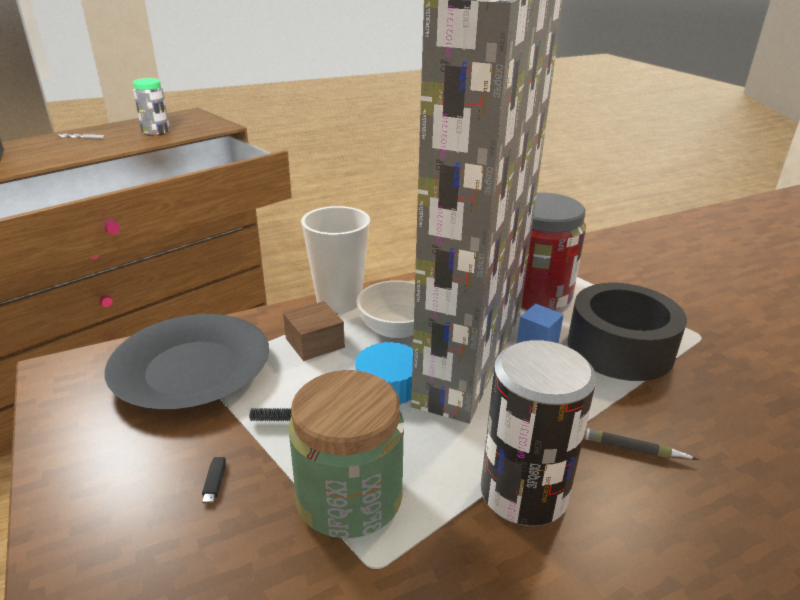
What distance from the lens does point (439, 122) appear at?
16.37 inches

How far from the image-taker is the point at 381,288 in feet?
2.222

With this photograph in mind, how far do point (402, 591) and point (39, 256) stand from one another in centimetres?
103.9

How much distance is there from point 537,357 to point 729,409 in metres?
0.258

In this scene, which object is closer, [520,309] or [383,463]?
[383,463]

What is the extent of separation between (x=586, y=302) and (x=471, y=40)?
12.63 inches

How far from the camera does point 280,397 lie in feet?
1.847

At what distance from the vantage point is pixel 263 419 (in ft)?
1.727

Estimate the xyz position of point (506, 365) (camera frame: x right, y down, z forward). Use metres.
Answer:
(0.070, 0.043, 0.408)

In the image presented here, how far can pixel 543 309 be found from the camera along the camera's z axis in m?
0.623

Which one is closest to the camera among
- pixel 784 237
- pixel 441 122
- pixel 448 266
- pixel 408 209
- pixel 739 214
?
pixel 441 122

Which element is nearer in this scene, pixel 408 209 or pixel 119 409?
pixel 119 409

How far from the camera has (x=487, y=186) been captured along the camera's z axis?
425 millimetres

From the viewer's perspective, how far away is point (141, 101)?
1.438m

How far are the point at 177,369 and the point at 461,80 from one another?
1.238 feet

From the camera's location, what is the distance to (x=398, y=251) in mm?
2391

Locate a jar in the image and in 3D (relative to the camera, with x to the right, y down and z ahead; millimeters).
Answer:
(347, 453), at (-33, 97, 391)

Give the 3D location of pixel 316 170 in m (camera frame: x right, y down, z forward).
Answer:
(-0.425, -0.658, 3.153)
